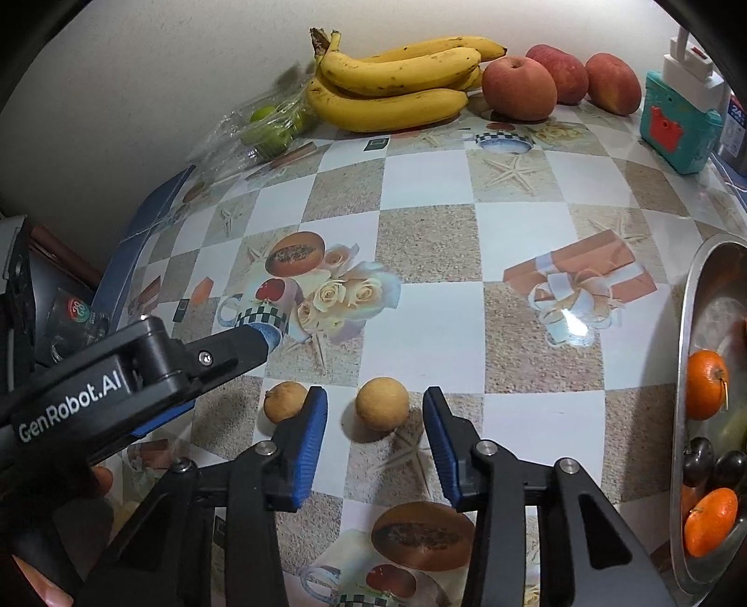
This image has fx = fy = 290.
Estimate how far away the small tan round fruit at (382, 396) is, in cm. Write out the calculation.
Physical span ≈ 2.5 cm
Edge pixels: (382, 377), (382, 431)
Span in the image = 431 - 377 = 54 px
Distance = focal length · physical span / span in the image = 290 · 2.5 / 54 = 13.4 cm
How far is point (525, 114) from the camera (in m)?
0.179
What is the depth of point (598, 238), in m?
0.133
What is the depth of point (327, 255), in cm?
19.4
